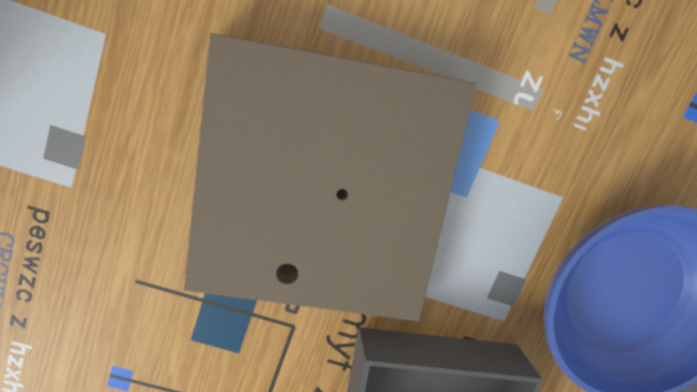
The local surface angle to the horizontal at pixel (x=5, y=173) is 0°.
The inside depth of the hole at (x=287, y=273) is 1.7 cm.
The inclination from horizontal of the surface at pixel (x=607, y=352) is 36°.
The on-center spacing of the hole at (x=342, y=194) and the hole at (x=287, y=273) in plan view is 6.5 cm.
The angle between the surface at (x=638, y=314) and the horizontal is 0°.
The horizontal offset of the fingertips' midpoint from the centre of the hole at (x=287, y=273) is 6.3 cm.
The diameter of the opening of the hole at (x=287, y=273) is 1.5 cm.
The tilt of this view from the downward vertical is 15°.
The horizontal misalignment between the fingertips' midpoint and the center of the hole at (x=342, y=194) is 1.8 cm.
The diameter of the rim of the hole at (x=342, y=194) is 0.8 cm.
